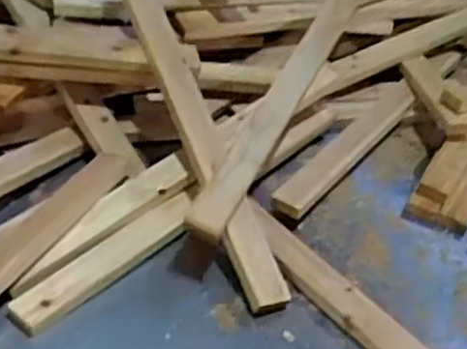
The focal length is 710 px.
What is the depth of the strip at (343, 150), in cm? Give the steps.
Edge pixels: (279, 213), (407, 86)
True span ≈ 24.5 cm
Span in pixels = √((407 − 279)² + (213 − 86)²) = 180 px
Distance from the camera = focal length × true span / span in pixels = 710 × 24.5 / 180 = 96.6 cm
